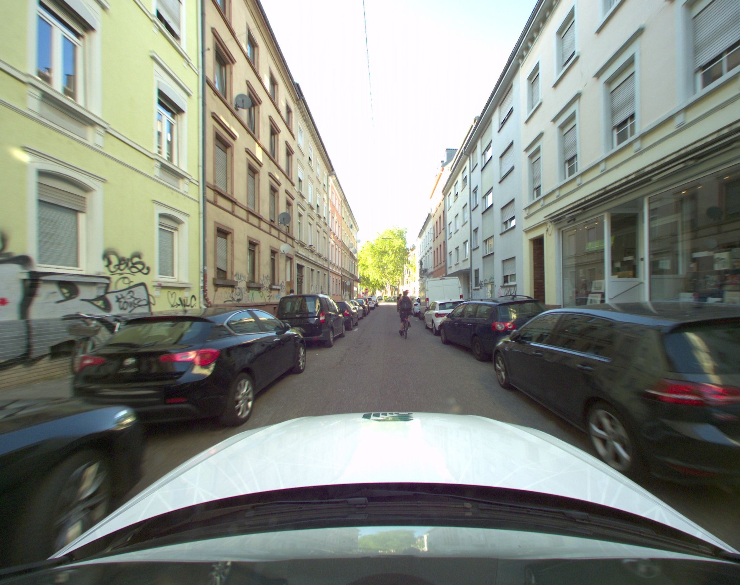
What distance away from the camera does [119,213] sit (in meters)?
7.23

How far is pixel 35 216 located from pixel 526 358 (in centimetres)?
828

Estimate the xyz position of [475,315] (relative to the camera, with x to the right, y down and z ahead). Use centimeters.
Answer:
(273, 60, 777)

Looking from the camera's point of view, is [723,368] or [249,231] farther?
[249,231]

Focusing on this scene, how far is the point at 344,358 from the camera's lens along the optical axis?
305 inches

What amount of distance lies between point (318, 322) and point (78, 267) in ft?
17.6

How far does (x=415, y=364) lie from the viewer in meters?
6.89

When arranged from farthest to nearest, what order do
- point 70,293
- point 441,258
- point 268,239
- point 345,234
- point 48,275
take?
point 345,234
point 441,258
point 268,239
point 70,293
point 48,275

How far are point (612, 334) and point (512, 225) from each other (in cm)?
1286

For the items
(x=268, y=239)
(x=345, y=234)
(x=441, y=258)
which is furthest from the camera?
(x=345, y=234)

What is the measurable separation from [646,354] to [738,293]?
550cm

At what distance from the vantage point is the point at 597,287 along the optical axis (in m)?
9.61

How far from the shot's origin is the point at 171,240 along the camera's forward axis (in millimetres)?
9281

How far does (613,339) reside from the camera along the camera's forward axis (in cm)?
270

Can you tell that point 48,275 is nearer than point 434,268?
Yes

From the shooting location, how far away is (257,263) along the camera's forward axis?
47.8ft

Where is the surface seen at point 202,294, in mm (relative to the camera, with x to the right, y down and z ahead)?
(-5331, 61, 10041)

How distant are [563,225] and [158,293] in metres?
12.2

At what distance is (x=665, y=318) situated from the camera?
238 centimetres

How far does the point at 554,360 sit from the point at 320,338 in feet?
22.8

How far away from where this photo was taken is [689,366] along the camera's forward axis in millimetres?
2165

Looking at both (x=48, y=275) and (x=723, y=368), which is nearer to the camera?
(x=723, y=368)

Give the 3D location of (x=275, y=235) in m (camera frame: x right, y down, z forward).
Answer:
(-5.04, -3.01, 16.76)
